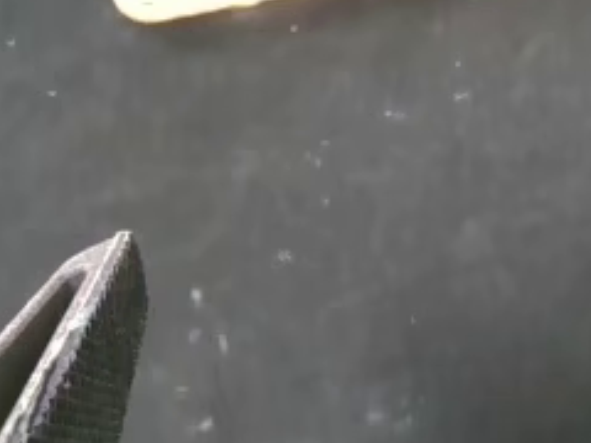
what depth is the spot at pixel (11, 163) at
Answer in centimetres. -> 40.8 centimetres
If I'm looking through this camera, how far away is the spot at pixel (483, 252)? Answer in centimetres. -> 33.5 centimetres
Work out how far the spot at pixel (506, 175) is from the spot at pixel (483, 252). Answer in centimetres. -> 4.2 centimetres
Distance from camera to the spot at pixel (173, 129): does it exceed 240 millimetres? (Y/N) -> Y
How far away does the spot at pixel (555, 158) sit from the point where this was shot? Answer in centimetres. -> 35.6 centimetres
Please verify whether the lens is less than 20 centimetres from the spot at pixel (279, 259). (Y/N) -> N
